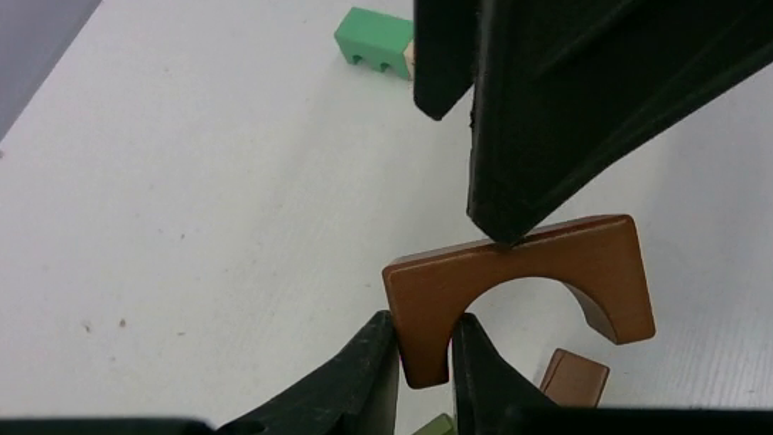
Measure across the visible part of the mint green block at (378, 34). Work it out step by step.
Actual size ≈ 3.9 cm
Endpoints: (370, 68), (384, 14)
Size in the image = √((384 − 370)² + (68 − 14)²) = 56 px
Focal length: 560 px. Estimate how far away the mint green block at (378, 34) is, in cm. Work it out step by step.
Depth = focal length × actual size / size in the image = 560 × 3.9 / 56 = 39.0 cm
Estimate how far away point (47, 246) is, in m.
0.411
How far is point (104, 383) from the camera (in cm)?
36.0
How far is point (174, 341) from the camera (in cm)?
36.3
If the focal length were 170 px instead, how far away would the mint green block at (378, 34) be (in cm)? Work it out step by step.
Depth = focal length × actual size / size in the image = 170 × 3.9 / 56 = 11.8 cm
